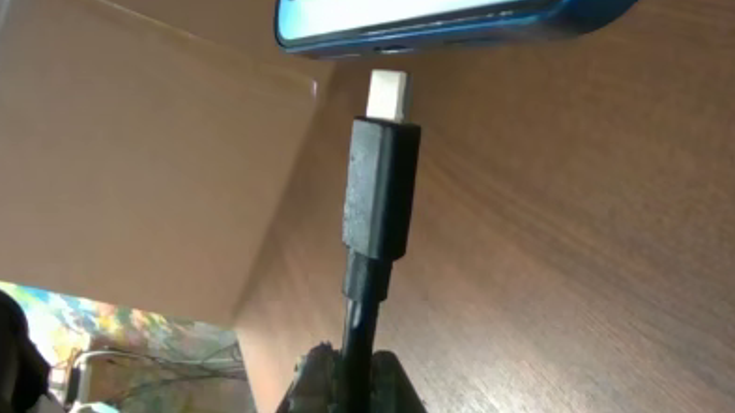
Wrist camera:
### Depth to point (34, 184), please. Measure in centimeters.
77.4 centimeters

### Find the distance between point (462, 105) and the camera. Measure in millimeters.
542 millimeters

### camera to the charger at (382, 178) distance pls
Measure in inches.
3.2 inches

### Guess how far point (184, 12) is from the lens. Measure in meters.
0.756 meters

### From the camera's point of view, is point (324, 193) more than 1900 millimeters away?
No

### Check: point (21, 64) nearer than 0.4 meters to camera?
No

